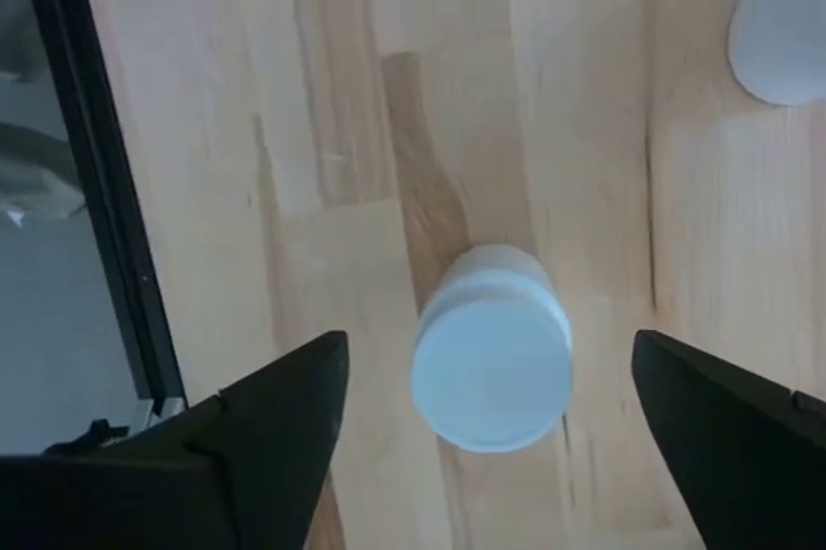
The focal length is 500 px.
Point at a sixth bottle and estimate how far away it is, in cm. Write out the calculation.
Position in the image: (491, 368)
Endpoints: (415, 348), (571, 348)
Apparent size = 571 − 415 = 156 px
Actual size ≈ 3.2 cm
Depth = focal length × actual size / apparent size = 500 × 3.2 / 156 = 10.3 cm
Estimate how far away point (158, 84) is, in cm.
17.0
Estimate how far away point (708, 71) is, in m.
0.153
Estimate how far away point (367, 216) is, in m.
0.172
